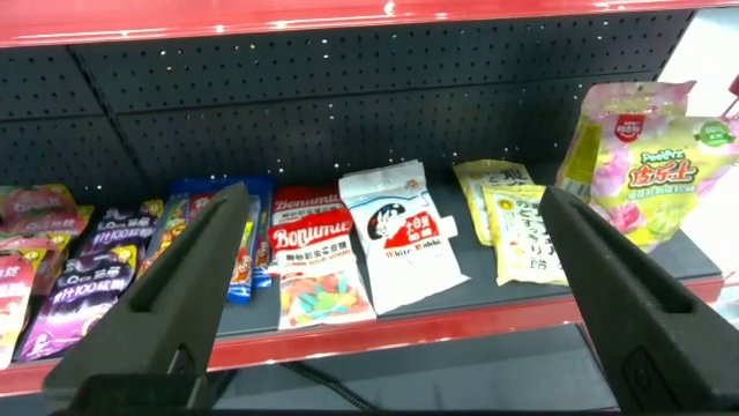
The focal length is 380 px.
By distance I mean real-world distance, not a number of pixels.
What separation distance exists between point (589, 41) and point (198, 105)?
0.61 meters

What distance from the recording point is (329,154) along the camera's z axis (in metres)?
0.67

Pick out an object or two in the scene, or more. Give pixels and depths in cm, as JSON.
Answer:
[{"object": "candy bags", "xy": [397, 231], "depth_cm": 55.9}]

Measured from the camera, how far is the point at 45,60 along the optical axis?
51.0cm

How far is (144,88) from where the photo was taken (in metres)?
0.55

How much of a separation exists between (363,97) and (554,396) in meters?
0.74

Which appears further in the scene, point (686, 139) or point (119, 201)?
point (119, 201)

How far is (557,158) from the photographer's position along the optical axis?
738mm

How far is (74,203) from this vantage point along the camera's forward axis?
667 mm

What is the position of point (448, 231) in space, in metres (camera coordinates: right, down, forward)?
(0.121, 0.026, 0.582)

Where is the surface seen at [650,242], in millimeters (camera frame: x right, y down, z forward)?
(420, 41, 565)

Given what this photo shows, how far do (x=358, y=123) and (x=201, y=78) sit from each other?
0.804 ft

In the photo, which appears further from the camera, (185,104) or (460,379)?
(460,379)

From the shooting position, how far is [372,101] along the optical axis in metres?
0.61

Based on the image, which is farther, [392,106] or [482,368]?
[482,368]

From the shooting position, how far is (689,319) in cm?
7.4

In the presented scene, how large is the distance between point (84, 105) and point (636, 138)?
0.78m

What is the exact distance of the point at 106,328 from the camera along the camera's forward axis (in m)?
0.07
